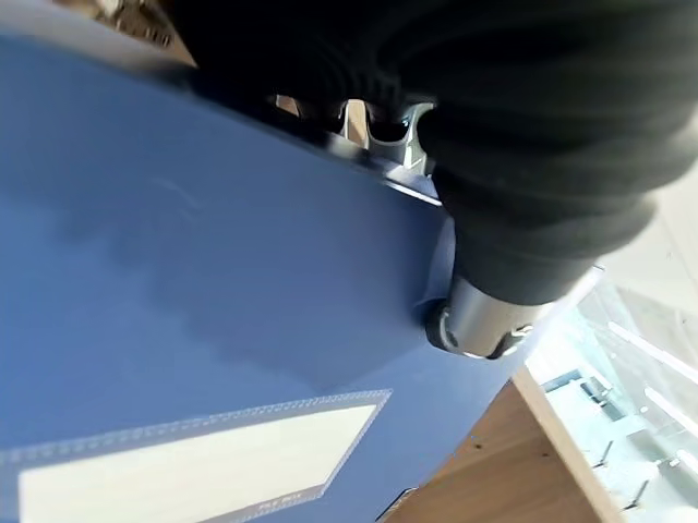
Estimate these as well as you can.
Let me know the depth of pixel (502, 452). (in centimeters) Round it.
29cm.
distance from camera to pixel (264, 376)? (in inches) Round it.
4in.
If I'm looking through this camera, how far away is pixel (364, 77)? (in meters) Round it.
0.06m.
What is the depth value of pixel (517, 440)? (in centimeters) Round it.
29cm.
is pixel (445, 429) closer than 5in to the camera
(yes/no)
No.
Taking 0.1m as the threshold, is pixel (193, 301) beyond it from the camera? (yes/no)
No.
